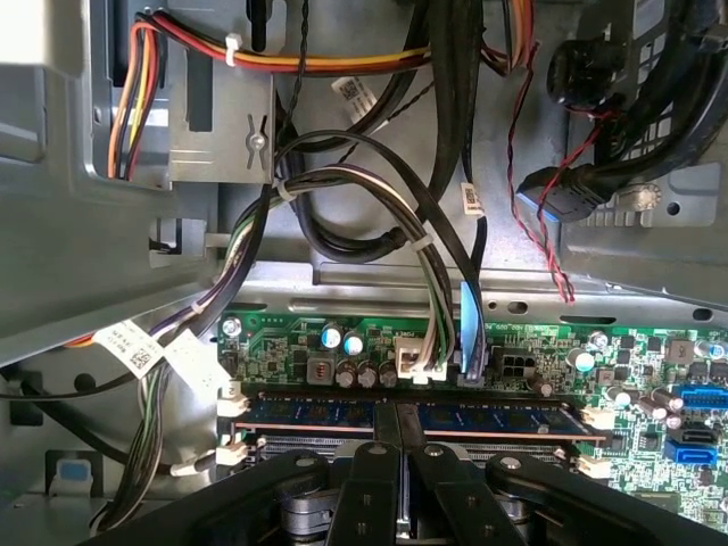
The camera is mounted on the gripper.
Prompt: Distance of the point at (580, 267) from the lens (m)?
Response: 0.182

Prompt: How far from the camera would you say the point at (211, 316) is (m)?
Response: 0.164

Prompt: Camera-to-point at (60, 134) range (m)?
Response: 0.091

